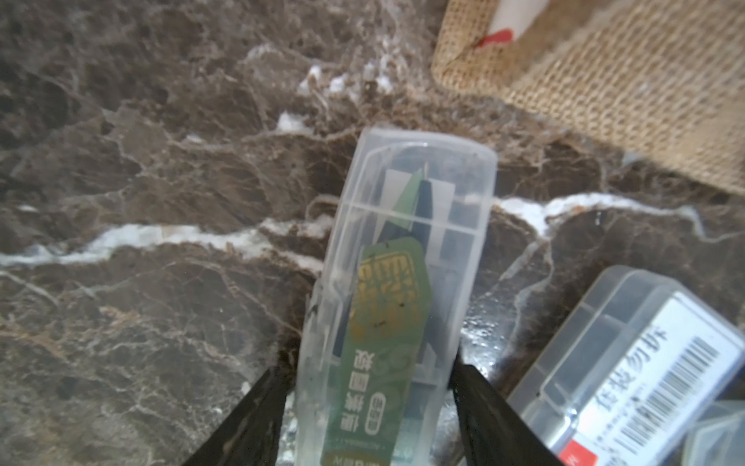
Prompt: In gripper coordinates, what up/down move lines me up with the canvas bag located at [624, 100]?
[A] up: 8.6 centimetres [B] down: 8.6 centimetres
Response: [A] up: 8.6 centimetres

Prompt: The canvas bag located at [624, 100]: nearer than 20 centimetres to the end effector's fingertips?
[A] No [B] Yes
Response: [B] Yes

